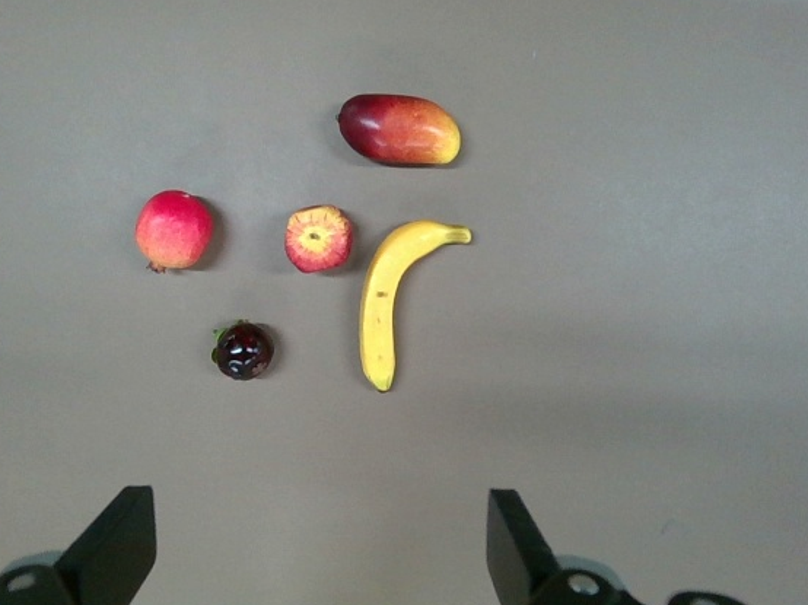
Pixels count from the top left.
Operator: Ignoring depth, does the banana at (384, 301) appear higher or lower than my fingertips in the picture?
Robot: higher
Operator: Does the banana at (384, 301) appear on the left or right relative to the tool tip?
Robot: right
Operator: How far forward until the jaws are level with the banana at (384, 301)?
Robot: 41.2 cm
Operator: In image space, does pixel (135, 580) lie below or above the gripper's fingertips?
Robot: below
